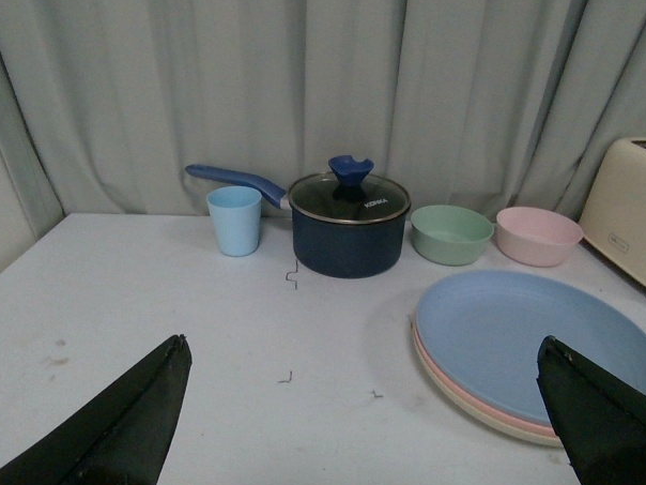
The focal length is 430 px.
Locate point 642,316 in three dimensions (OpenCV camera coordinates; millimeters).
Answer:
(397, 92, 530)

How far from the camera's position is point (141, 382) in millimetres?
79

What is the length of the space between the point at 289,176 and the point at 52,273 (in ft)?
1.18

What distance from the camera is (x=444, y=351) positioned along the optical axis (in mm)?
442

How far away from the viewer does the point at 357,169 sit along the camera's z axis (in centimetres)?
56.1

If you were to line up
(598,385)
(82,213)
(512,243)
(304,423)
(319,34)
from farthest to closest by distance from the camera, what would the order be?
1. (82,213)
2. (512,243)
3. (319,34)
4. (304,423)
5. (598,385)

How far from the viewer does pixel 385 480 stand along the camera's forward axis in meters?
0.34

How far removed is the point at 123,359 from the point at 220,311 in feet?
0.39

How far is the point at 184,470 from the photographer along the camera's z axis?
336mm

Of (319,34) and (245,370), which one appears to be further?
(319,34)

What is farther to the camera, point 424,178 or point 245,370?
point 424,178

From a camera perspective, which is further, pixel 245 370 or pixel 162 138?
pixel 162 138

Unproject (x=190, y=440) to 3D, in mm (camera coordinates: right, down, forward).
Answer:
(-113, 169, 359)

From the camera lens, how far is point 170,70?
1.885 feet

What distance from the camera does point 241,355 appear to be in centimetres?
44.5

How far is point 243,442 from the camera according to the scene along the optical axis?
14.12 inches

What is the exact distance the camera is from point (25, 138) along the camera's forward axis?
609mm

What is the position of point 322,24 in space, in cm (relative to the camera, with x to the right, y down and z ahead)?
(-0.1, -27.5, 53.9)

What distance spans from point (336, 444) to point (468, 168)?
0.47 meters

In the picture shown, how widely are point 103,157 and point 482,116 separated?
1.875 feet

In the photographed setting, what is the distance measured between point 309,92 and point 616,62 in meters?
0.41

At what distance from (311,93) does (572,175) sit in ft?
1.40

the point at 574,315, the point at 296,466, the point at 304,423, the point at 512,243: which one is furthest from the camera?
the point at 512,243
